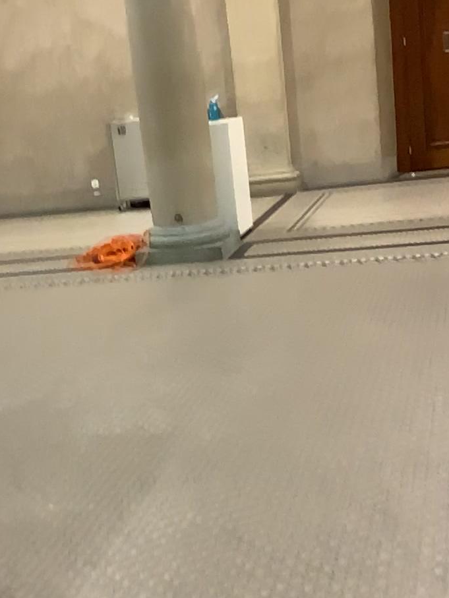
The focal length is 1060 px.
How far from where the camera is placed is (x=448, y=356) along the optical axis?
16.3ft

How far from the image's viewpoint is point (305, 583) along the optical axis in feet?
9.92

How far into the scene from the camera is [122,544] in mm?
3388

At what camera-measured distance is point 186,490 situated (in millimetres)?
3786

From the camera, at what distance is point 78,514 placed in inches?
144

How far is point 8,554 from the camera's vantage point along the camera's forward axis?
11.1ft

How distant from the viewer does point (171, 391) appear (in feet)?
16.0

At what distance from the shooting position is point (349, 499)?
11.7 ft

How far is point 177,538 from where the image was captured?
11.1ft
